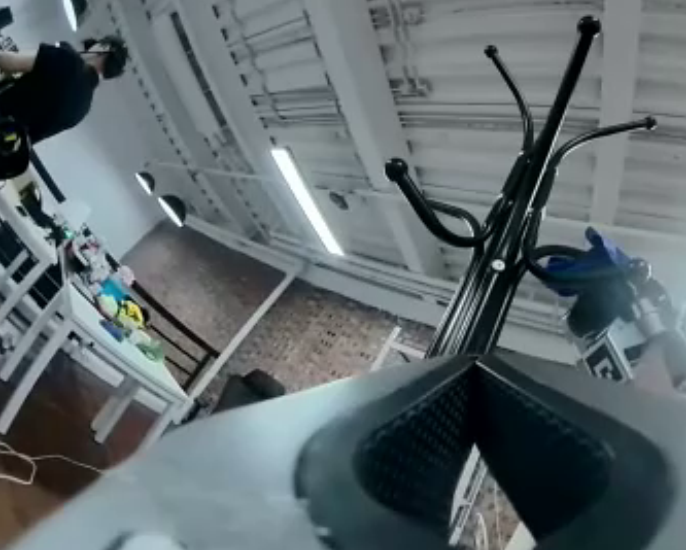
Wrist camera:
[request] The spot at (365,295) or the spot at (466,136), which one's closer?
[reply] the spot at (466,136)
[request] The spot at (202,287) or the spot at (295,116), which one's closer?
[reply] the spot at (295,116)
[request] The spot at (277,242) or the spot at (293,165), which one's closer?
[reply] the spot at (293,165)
